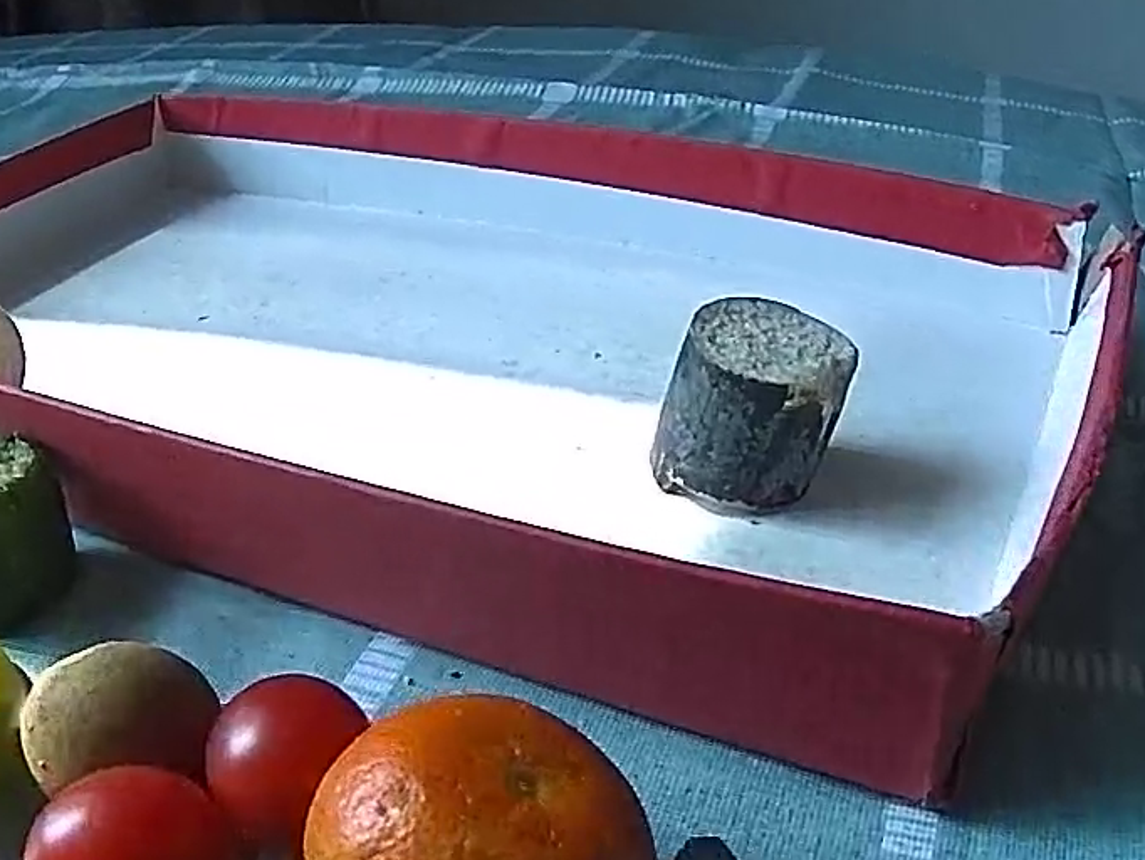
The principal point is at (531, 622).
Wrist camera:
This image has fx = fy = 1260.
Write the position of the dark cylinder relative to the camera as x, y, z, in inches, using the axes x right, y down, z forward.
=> (1.9, -1.1, 9.3)
